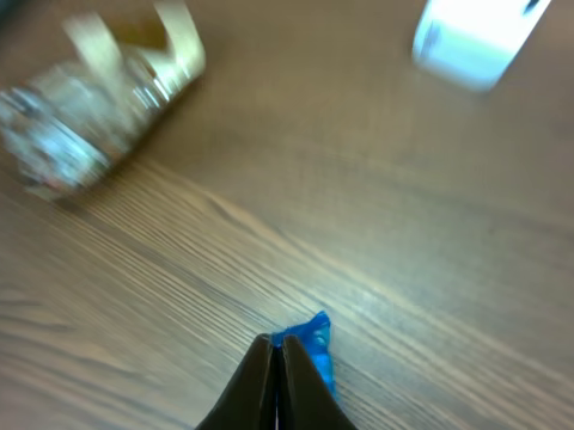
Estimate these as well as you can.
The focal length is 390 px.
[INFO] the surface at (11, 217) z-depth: 38 centimeters.
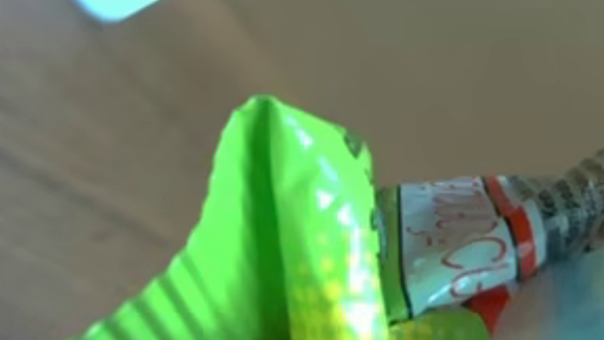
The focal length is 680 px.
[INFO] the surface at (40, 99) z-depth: 41 centimeters.
